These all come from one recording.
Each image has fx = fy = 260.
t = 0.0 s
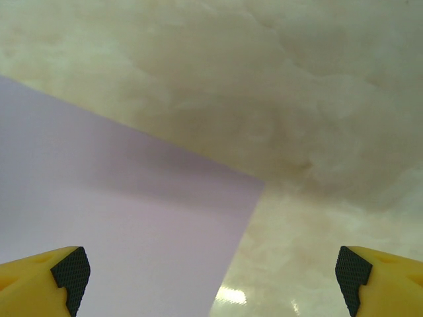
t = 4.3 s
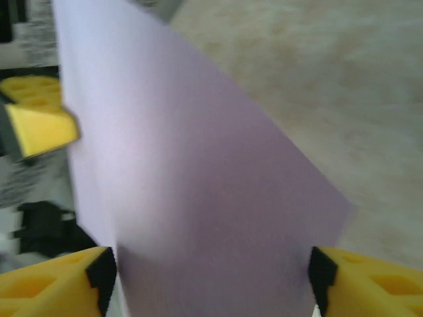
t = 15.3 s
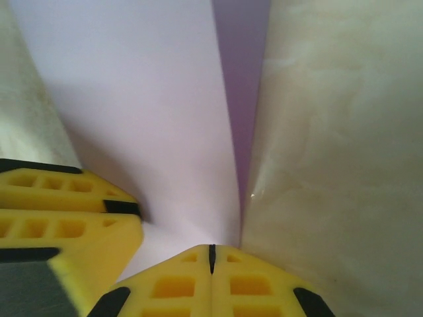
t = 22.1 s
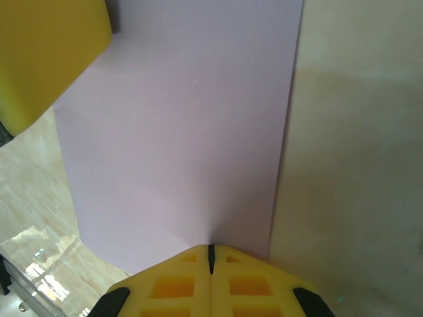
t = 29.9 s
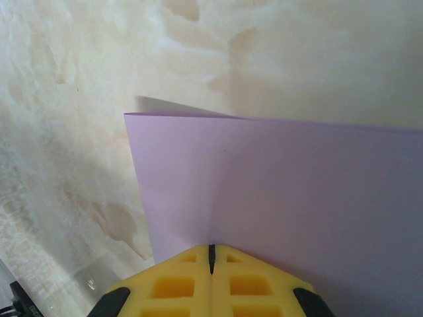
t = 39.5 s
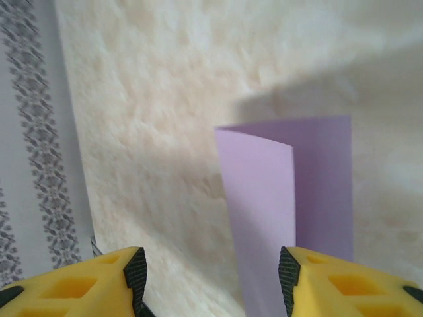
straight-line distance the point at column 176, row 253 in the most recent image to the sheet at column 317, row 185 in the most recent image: 234 millimetres
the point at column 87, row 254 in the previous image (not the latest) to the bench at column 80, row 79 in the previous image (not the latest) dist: 124 millimetres
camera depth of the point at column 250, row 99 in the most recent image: 200 millimetres
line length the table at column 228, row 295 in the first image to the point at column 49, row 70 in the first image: 151 millimetres
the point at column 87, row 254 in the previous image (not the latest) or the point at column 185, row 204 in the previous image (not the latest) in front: the point at column 185, row 204 in the previous image (not the latest)
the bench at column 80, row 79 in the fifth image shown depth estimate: 114 millimetres
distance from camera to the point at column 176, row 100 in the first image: 131 millimetres
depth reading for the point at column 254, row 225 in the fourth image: 79 millimetres
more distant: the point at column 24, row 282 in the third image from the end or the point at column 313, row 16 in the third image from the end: the point at column 24, row 282 in the third image from the end
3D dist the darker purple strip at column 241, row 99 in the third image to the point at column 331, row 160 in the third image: 32 millimetres
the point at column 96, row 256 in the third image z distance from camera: 96 millimetres
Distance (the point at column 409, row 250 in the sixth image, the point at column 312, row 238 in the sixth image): 57 millimetres
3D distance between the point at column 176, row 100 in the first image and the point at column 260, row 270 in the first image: 99 millimetres
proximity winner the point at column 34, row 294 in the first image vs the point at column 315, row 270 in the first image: the point at column 34, row 294 in the first image
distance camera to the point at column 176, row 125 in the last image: 286 millimetres
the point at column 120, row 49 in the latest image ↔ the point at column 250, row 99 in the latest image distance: 247 millimetres
